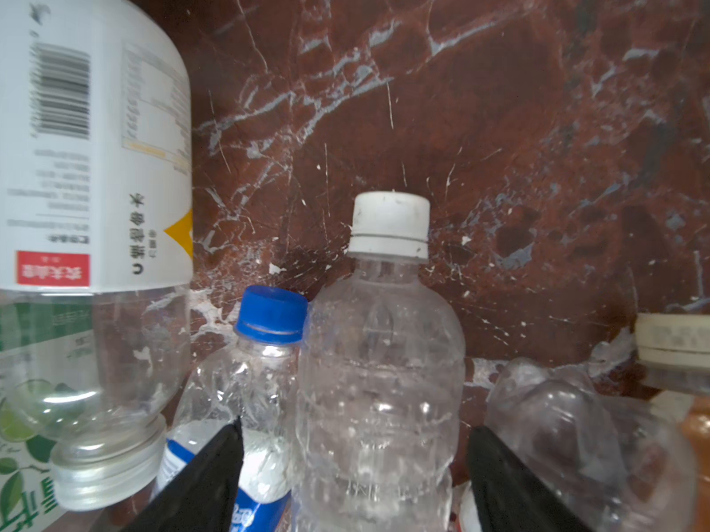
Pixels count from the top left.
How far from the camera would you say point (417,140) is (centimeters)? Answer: 15.2
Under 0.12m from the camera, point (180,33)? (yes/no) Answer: No
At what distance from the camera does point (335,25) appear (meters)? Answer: 0.155
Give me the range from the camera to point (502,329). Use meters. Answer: 0.148
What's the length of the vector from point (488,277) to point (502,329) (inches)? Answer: 1.0
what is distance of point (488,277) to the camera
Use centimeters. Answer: 14.9
